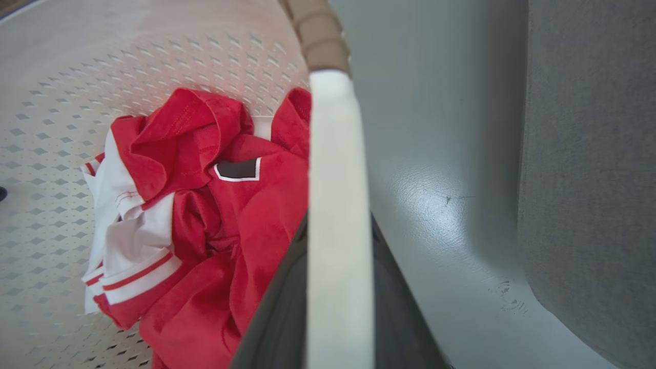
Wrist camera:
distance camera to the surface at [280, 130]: 179 mm
